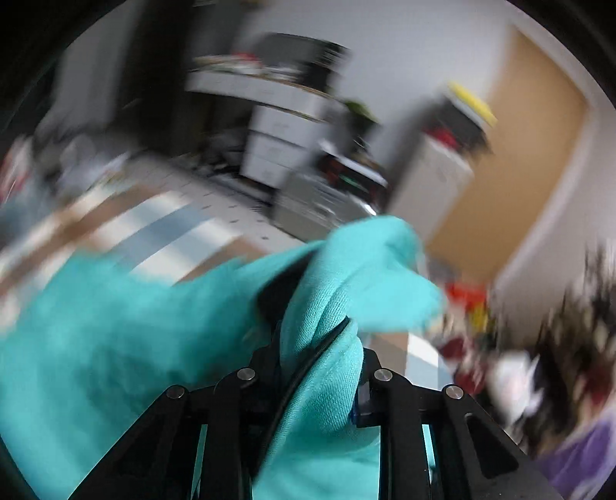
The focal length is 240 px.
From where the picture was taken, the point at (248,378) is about 77 mm away.
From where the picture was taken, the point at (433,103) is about 1046 mm away.
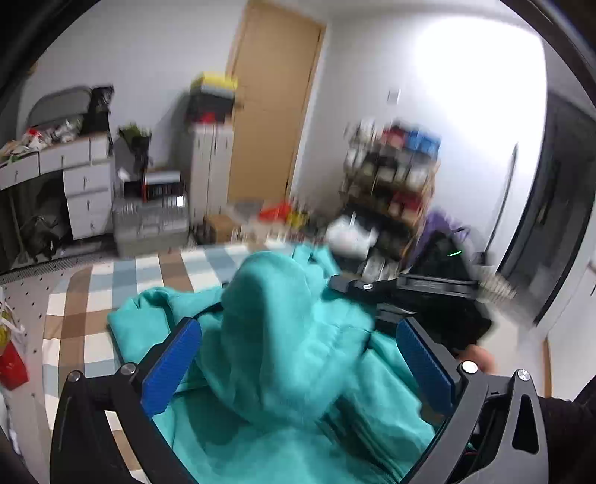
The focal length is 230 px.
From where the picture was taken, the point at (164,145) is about 1330 mm away.
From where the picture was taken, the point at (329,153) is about 1834 mm away.
